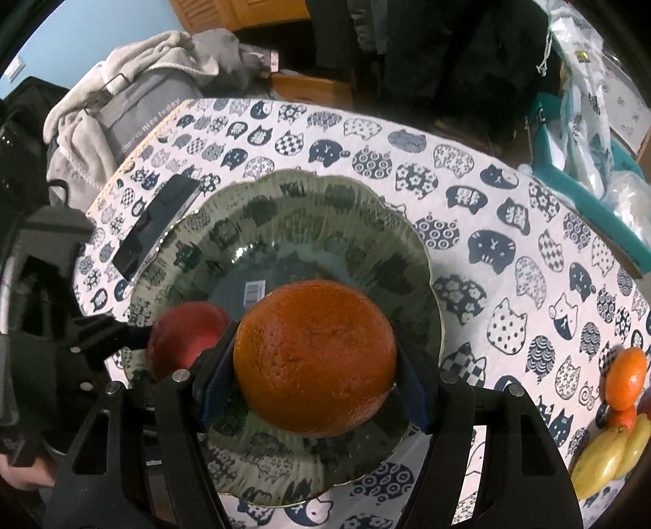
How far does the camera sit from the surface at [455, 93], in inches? Looks like 14.8 in.
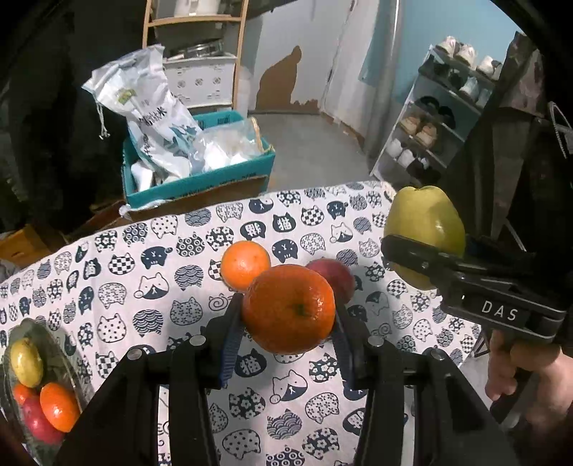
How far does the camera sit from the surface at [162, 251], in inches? Looks like 10.8 in.
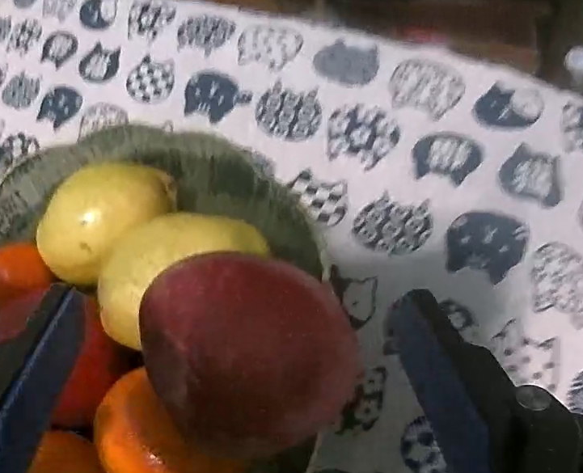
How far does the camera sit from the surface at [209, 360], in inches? Looks like 5.3 in.
